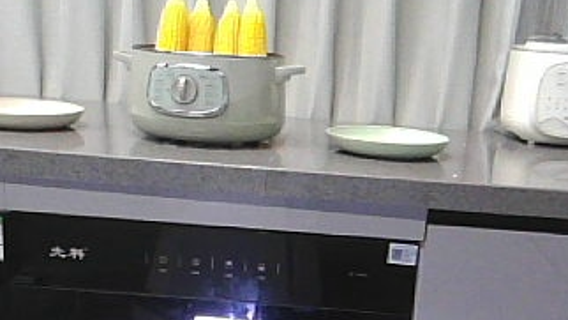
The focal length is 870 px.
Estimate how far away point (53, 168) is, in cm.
119.9
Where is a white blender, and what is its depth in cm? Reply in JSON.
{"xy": [565, 71], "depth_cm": 154.4}
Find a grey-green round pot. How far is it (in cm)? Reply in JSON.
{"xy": [201, 98], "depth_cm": 126.7}
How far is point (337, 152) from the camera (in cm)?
135.6
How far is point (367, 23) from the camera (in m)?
1.741
